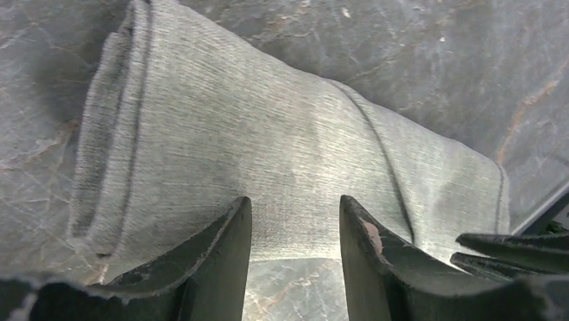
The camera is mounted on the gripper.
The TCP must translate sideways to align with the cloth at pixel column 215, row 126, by 3.0 centimeters to the left.
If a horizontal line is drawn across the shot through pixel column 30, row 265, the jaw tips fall above it.
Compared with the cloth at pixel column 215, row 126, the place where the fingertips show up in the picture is lower.
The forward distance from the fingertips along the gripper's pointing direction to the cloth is 2.2 centimeters.
